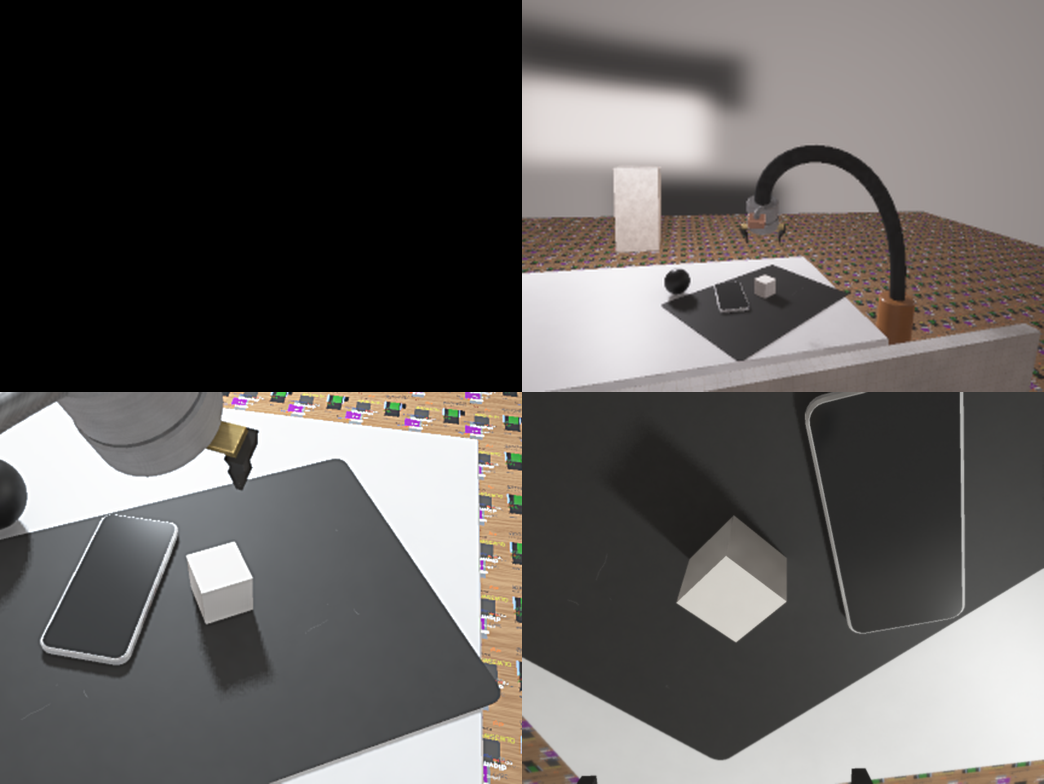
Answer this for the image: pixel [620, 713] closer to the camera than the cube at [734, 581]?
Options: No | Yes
No
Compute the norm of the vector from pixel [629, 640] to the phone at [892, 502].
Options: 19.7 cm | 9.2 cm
19.7 cm
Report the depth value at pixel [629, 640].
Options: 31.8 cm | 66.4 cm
31.8 cm
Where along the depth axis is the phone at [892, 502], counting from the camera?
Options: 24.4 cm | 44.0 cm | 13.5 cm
24.4 cm
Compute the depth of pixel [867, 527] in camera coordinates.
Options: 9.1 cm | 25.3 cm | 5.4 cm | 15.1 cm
25.3 cm
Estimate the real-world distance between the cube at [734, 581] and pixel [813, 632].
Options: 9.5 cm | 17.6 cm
9.5 cm
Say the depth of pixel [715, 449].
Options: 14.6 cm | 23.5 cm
23.5 cm
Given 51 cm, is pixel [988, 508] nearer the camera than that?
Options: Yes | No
Yes
